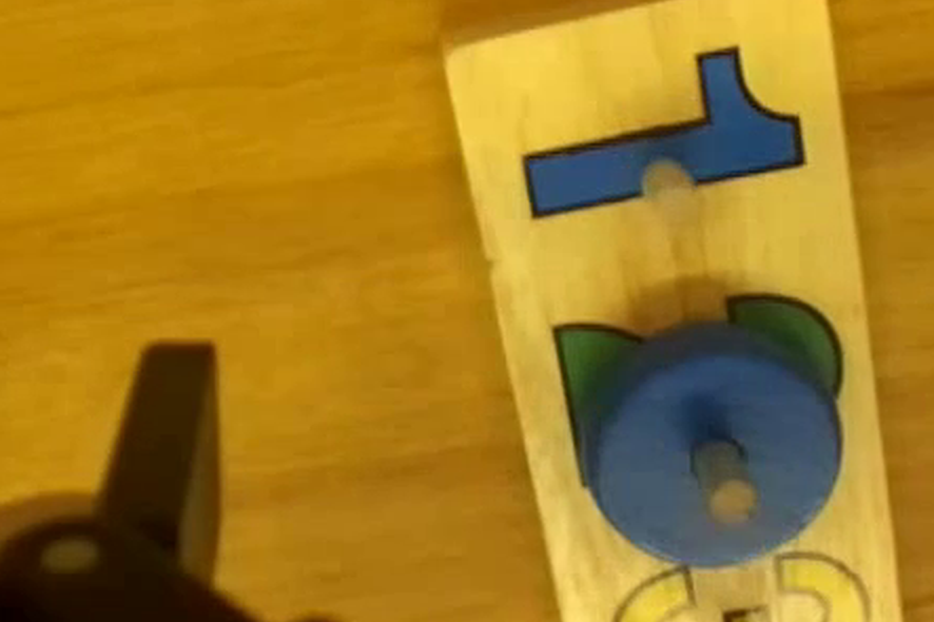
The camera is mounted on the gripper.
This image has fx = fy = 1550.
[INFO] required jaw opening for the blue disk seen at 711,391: 0.04 meters
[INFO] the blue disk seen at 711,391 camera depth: 0.22 meters
